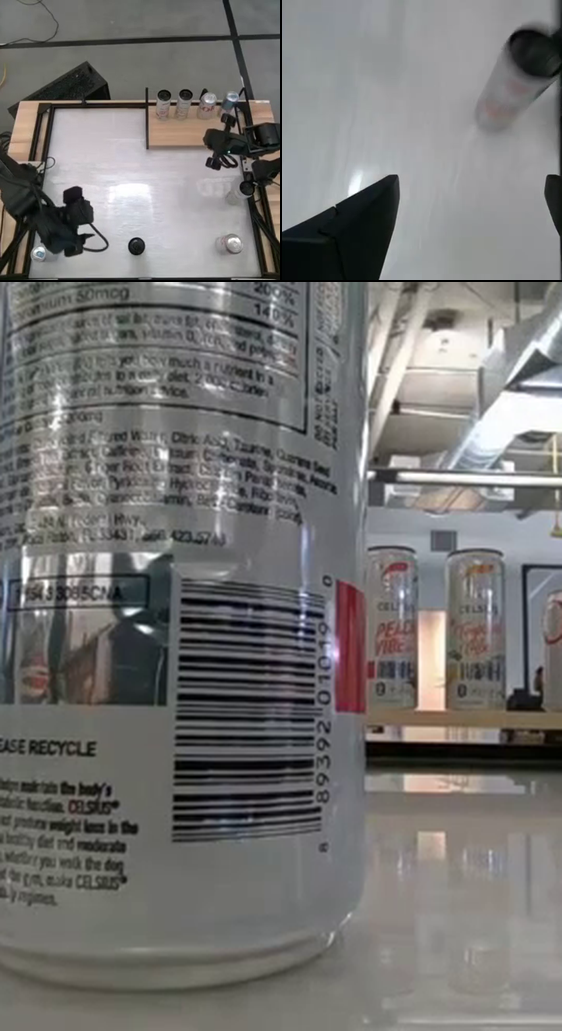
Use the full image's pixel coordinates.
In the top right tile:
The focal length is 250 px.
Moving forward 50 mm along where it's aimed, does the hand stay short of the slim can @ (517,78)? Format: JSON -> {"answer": true}
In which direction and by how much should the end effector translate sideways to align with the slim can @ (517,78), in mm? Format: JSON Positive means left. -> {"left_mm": -44}
